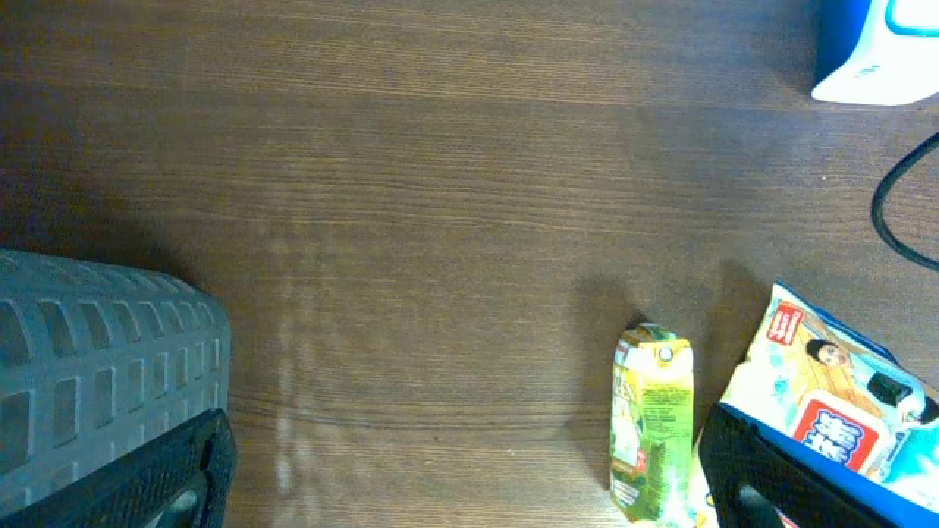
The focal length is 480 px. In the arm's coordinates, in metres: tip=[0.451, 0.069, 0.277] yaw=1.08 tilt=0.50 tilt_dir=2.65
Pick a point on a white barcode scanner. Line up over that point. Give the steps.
White barcode scanner: pixel (878, 37)
Going straight down, the gripper lands at: (470, 323)
Gap right in the picture ≈ 0.283 m
Gap up in the picture ≈ 0.207 m
Picture right, in the arm's axes = (cos(yaw), sin(yaw)) = (cos(1.08), sin(1.08)) = (0.471, 0.882)
Picture up, in the arm's axes = (-sin(yaw), cos(yaw)) = (-0.882, 0.471)
Move = gap right × picture right + gap up × picture up = 0.283 × (0.471, 0.882) + 0.207 × (-0.882, 0.471) = (-0.049, 0.347) m
New position = tip + move = (0.451, 0.069) + (-0.049, 0.347) = (0.402, 0.416) m
Length of the move = √((-0.049)² + 0.347²) = 0.350 m
Already lined up (within 0.02 m)? 0.350 ≥ 0.02, so no
